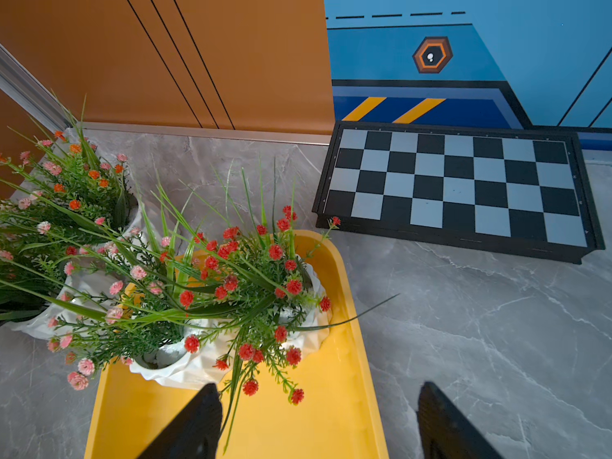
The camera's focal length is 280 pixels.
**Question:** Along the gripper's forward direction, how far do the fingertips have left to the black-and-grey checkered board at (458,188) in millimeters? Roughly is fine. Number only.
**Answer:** 272

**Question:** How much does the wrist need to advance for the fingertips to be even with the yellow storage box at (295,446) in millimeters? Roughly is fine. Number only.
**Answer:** 96

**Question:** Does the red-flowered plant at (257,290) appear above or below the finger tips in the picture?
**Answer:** above

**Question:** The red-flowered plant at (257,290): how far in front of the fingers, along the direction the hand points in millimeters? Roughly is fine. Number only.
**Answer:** 101

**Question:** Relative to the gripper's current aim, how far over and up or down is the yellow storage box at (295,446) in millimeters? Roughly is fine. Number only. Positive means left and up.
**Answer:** [25, -204]

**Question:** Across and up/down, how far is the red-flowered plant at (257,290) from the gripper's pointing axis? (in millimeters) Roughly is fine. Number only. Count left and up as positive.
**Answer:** [46, -32]

